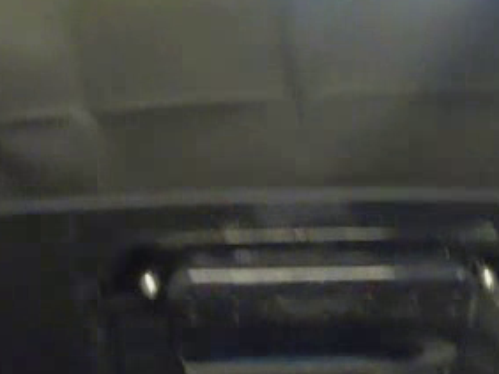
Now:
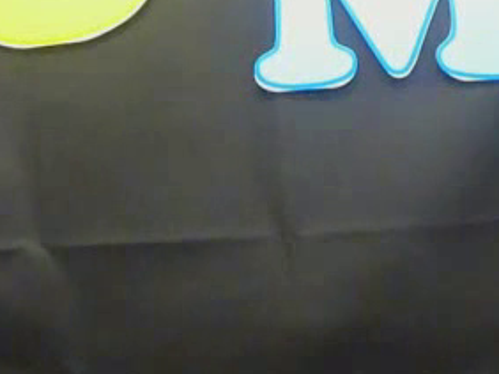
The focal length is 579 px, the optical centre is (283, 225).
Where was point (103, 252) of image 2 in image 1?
[142, 118]
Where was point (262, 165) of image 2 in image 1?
[279, 44]
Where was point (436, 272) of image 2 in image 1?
[424, 136]
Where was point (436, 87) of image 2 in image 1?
out of view
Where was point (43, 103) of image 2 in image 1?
out of view
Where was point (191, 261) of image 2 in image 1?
[218, 124]
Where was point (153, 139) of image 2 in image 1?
[186, 22]
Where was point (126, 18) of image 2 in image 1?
out of view
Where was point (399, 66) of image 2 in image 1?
out of view
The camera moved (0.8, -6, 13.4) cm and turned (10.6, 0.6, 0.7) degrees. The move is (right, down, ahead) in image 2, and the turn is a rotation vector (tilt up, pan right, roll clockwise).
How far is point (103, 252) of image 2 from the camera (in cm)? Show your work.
In image 1: (142, 118)
Lens distortion: too large to triangulate
Depth by eye ≈ 68.0 cm
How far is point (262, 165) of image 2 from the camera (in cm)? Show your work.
In image 1: (279, 44)
Lens distortion: too large to triangulate
Depth by eye ≈ 65.2 cm
